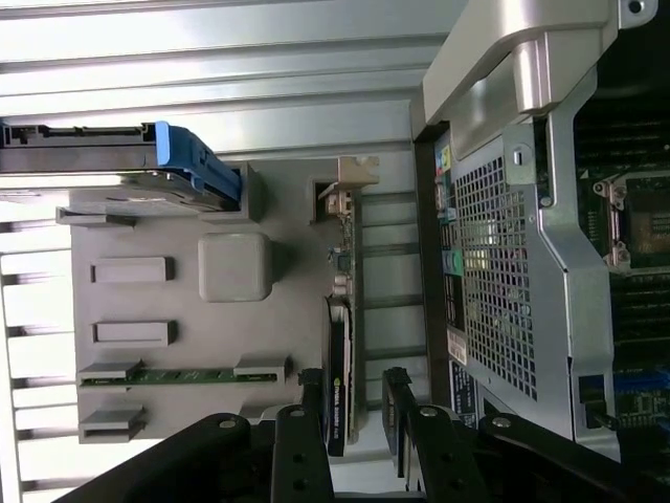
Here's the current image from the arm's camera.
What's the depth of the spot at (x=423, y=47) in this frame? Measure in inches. 12.4 inches
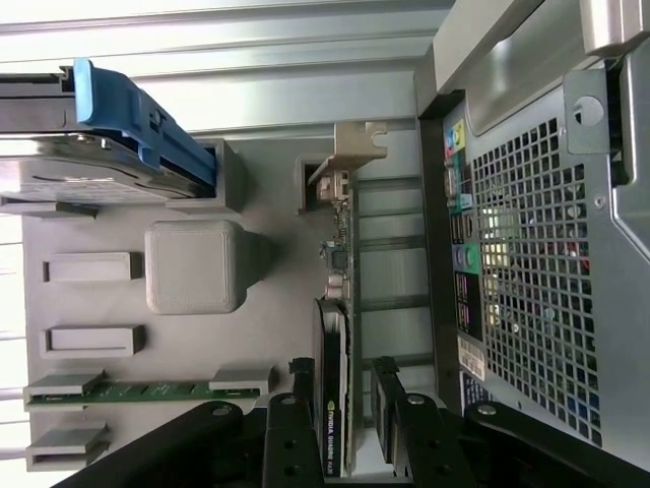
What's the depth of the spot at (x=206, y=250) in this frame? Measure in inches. 4.7 inches
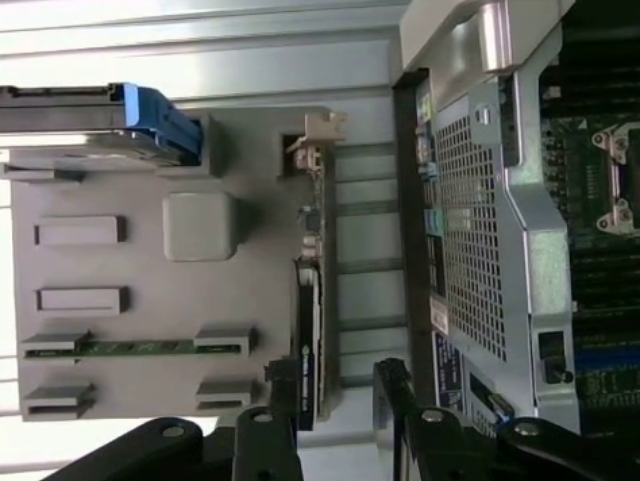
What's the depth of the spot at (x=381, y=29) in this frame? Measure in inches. 14.1 inches
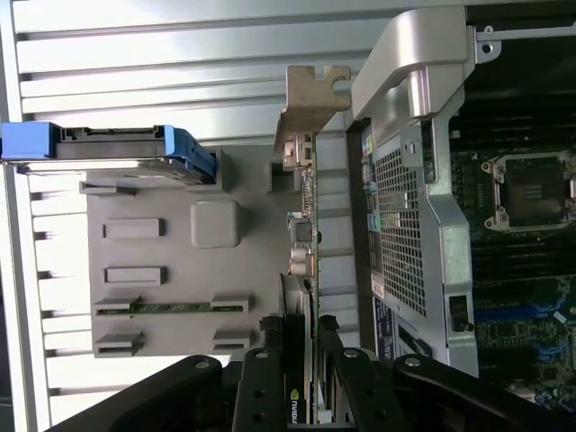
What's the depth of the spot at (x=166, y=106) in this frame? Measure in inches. 14.1 inches
